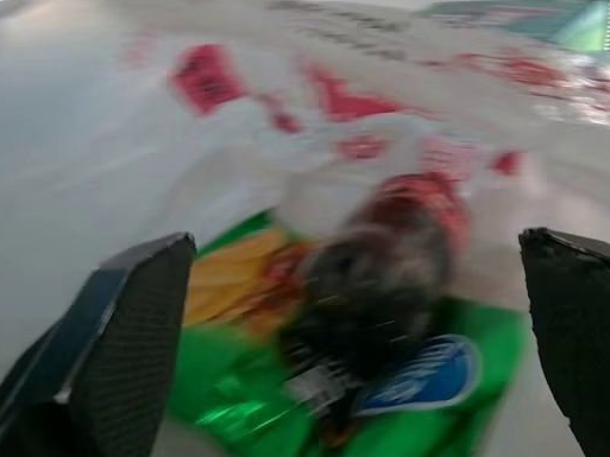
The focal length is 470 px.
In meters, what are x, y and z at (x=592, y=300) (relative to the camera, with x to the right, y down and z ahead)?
(0.046, 0.012, 0.074)

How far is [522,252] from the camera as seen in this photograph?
10.4cm

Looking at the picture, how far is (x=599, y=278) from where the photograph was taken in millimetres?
73

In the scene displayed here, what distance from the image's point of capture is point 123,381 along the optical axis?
0.225 ft

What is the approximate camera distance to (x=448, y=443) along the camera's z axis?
0.110m

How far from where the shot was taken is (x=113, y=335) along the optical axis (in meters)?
0.067

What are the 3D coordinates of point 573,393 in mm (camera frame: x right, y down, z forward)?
(47, 29, 81)

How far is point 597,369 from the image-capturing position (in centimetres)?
7.3

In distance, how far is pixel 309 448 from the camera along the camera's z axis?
0.383 feet

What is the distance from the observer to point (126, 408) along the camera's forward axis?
69 mm

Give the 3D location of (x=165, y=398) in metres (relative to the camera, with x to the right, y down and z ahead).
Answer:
(-0.025, 0.030, 0.084)

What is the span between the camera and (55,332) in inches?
2.56

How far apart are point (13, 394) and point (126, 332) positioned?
16mm
